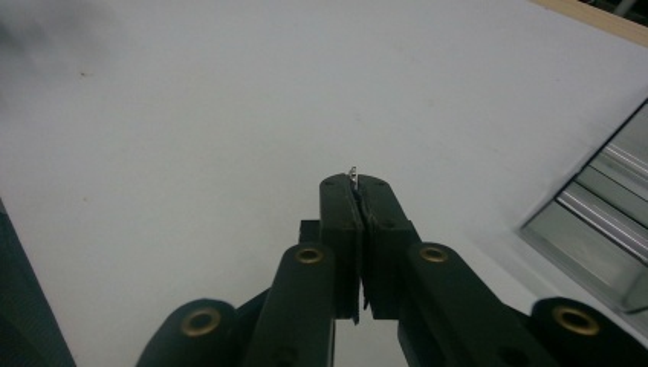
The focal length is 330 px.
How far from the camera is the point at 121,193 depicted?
0.21 metres

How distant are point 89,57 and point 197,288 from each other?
9.91 inches

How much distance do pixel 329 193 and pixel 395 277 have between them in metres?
0.03

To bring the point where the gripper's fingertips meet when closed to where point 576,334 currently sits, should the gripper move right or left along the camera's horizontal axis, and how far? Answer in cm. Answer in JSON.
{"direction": "right", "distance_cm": 3.3}

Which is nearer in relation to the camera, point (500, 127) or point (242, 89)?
point (500, 127)

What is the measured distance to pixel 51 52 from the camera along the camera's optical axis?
0.979 feet

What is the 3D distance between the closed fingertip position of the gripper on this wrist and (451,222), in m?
0.12

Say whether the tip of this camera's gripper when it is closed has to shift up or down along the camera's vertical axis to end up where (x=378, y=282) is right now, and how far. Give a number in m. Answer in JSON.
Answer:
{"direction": "down", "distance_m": 0.017}

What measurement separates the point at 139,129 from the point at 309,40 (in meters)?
0.17

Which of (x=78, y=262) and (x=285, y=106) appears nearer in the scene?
(x=78, y=262)

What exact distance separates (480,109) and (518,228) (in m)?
0.11

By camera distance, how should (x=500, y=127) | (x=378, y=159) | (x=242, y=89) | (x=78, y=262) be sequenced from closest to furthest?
1. (x=78, y=262)
2. (x=378, y=159)
3. (x=500, y=127)
4. (x=242, y=89)

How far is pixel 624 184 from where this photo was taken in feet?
0.74

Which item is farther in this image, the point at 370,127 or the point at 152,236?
the point at 370,127

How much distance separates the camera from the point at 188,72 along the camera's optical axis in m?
0.29

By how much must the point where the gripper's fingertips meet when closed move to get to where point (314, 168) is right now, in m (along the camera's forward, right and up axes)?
(0.116, -0.015, 0.016)

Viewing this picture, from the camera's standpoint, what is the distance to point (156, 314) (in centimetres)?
17.1

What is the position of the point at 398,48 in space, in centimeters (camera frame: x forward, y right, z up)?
(31.6, 7.1, 12.9)

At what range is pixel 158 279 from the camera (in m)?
0.18

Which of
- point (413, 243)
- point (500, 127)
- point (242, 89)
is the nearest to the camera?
point (413, 243)

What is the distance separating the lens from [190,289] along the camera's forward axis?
0.586 ft

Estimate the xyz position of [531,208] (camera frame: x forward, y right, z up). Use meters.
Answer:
(0.214, 0.134, -0.017)

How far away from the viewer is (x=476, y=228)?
0.20 m

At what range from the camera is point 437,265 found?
0.225 ft

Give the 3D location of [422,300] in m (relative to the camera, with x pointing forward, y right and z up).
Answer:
(0.063, 0.019, -0.022)

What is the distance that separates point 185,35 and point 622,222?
379 mm

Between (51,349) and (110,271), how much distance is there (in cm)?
4.1
